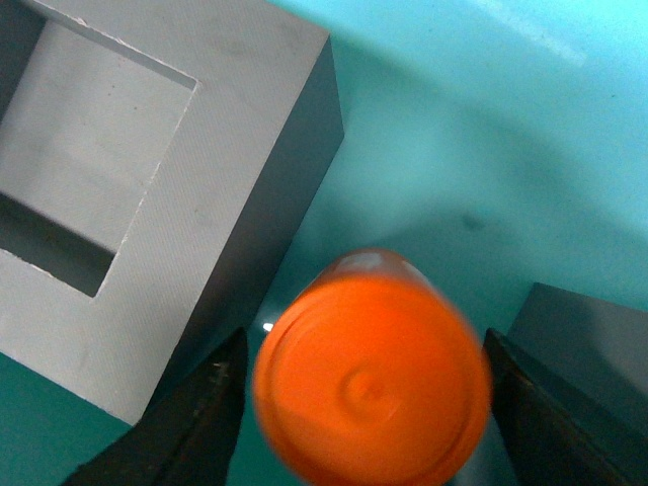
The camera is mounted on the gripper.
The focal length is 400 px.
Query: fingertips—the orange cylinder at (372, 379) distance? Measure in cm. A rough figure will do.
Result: 2
